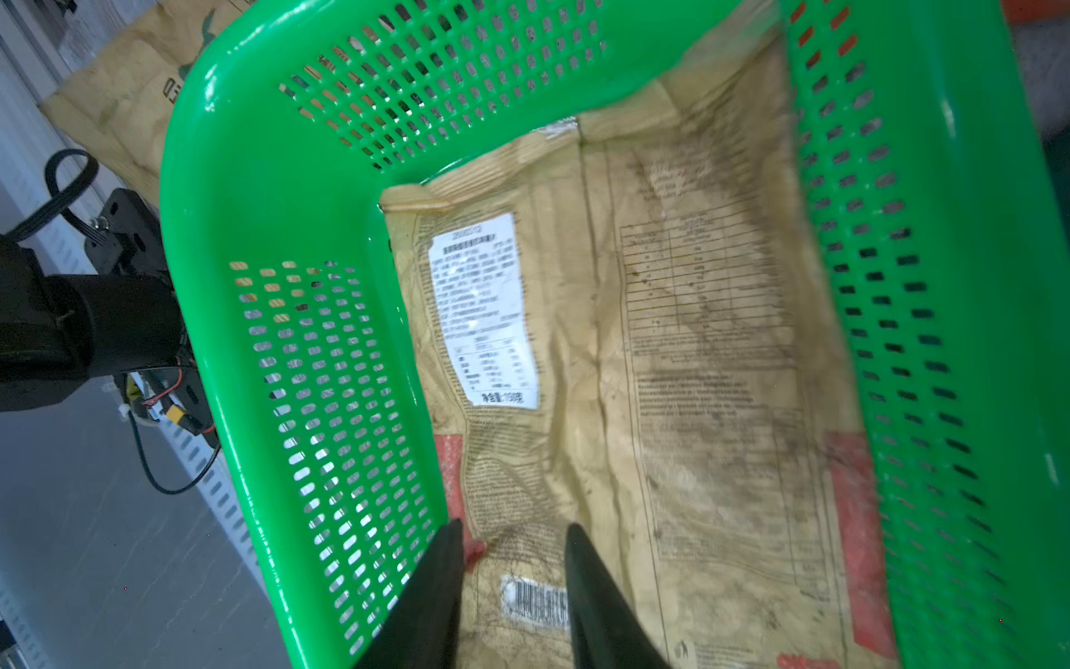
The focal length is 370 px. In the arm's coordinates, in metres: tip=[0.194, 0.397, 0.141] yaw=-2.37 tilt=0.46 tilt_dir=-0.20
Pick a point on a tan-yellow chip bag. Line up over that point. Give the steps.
Tan-yellow chip bag: at (666, 347)
Where the gripper would land: (567, 425)
Gap right in the picture ≈ 0.044 m
Gap up in the picture ≈ 0.037 m
Picture right, in the arm's axes = (cos(yaw), sin(yaw)) = (cos(-2.37), sin(-2.37)) = (-0.717, -0.697)
Picture up, in the arm's axes = (-sin(yaw), cos(yaw)) = (0.697, -0.717)
Move = gap right × picture right + gap up × picture up = 0.044 × (-0.717, -0.697) + 0.037 × (0.697, -0.717) = (-0.006, -0.057) m
Target = tip + move = (0.194, 0.397) + (-0.006, -0.057) = (0.188, 0.340) m
Length of the move = √((-0.006)² + (-0.057)²) = 0.057 m
Lined up already (within 0.02 m)? 0.057 ≥ 0.02, so no
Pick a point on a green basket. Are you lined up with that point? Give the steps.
Green basket: at (324, 371)
Where the gripper would land: (567, 425)
Gap right in the picture ≈ -0.120 m
Gap up in the picture ≈ 0.022 m
Picture right, in the arm's axes = (cos(yaw), sin(yaw)) = (cos(-2.37), sin(-2.37)) = (-0.717, -0.697)
Picture up, in the arm's axes = (-sin(yaw), cos(yaw)) = (0.697, -0.717)
Move = gap right × picture right + gap up × picture up = -0.120 × (-0.717, -0.697) + 0.022 × (0.697, -0.717) = (0.101, 0.068) m
Target = tip + move = (0.194, 0.397) + (0.101, 0.068) = (0.295, 0.465) m
Length of the move = √(0.101² + 0.068²) = 0.122 m
Lined up (within 0.02 m)? 0.122 ≥ 0.02, so no
